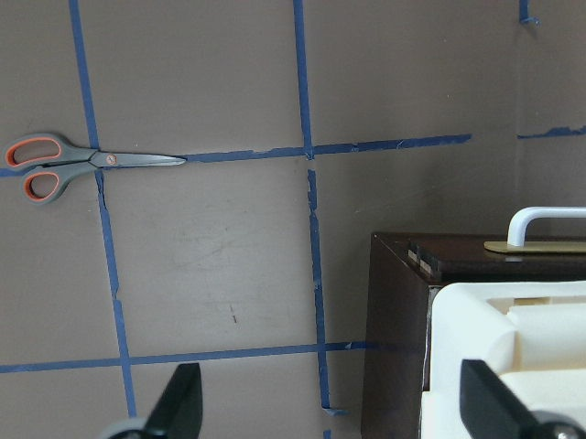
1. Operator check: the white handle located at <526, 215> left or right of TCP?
Going by the photo, right.
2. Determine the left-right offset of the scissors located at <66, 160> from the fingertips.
Around 27 centimeters left.
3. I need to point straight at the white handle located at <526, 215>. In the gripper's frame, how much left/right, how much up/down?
Move the gripper 17 centimeters right and 4 centimeters up.
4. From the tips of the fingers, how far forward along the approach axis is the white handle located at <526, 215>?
18 centimeters or so.
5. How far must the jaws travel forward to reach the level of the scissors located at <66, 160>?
The scissors located at <66, 160>: 33 centimeters.
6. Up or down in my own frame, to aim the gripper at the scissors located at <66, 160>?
To aim directly at the scissors located at <66, 160>, the end effector must shift, in its own frame, up.
